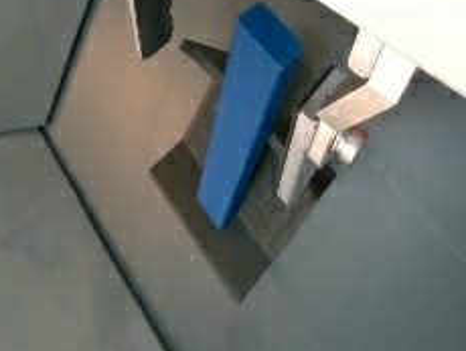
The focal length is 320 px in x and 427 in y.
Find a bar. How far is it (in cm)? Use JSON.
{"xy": [248, 116], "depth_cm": 18.4}
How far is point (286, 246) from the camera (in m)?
0.272
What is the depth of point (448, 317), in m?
0.217
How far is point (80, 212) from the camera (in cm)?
39.2
